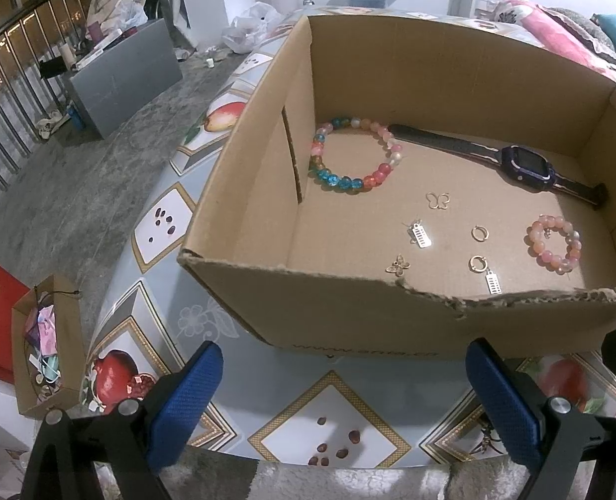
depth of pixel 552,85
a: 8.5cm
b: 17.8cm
b
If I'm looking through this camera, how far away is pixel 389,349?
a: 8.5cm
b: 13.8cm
b
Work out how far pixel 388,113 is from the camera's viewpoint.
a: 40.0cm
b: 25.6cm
b
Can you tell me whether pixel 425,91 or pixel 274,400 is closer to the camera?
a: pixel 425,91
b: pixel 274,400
b
